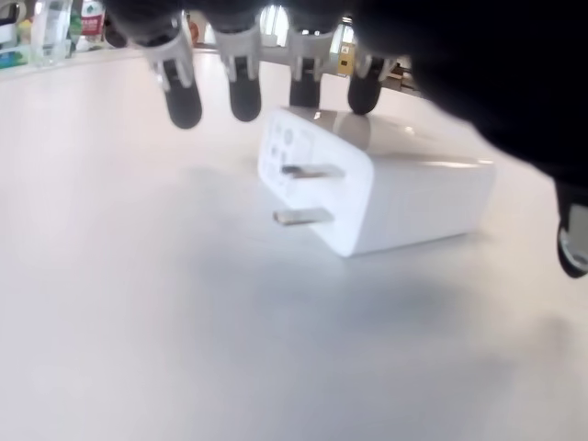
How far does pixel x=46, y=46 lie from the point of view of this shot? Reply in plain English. The camera is separated from pixel x=46, y=46 by 0.384 meters.
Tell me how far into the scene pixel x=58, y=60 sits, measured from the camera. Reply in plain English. The range from the camera to pixel x=58, y=60 is 0.415 meters.
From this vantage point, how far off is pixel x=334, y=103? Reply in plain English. In camera coordinates, pixel x=334, y=103 has a depth of 0.395 meters.
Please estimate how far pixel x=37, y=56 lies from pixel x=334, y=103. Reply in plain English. Pixel x=37, y=56 and pixel x=334, y=103 are 0.407 meters apart.
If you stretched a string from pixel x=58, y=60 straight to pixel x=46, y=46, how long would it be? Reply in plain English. From pixel x=58, y=60 to pixel x=46, y=46 it is 0.034 meters.
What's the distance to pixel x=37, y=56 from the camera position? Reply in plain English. The estimated depth of pixel x=37, y=56 from the camera is 0.380 meters.
